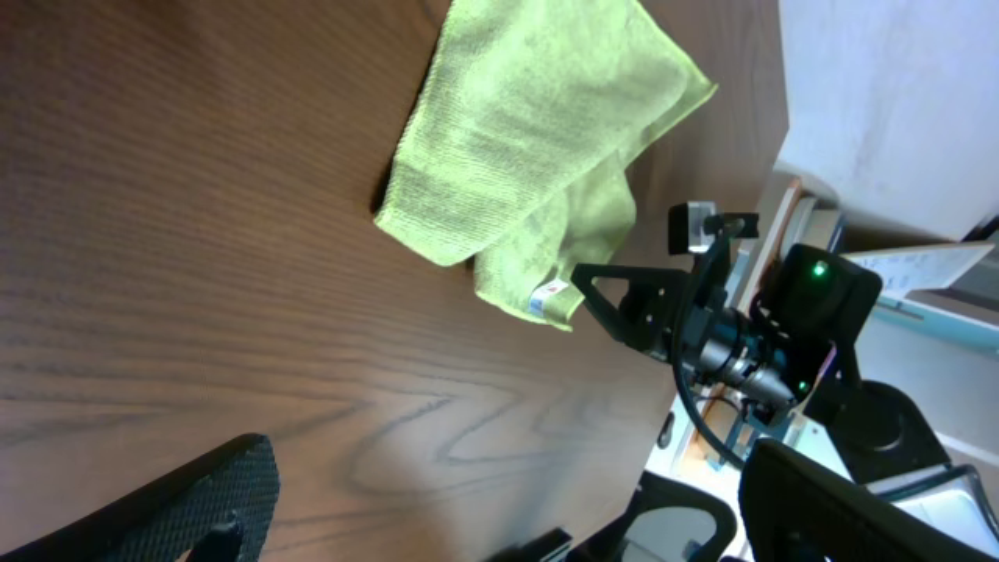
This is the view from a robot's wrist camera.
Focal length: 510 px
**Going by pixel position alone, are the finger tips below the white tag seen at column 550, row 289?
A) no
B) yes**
B

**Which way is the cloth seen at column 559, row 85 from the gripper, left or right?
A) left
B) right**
B

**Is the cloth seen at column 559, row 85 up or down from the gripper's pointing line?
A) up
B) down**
A

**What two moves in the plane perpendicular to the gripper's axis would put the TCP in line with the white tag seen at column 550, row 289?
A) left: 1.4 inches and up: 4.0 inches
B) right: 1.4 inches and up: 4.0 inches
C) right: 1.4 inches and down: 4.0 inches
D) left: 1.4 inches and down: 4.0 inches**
C

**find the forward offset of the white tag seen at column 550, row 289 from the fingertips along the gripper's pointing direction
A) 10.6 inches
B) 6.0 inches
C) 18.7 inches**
A

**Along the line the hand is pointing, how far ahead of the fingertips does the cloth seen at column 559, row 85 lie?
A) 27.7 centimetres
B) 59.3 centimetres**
A

